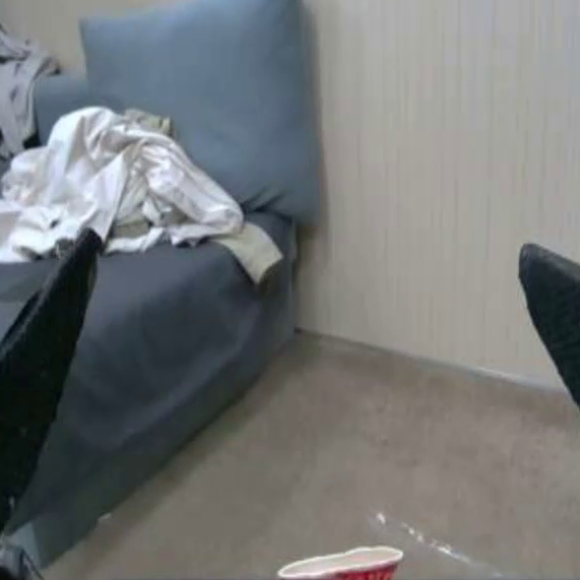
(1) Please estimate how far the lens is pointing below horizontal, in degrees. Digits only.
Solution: 21
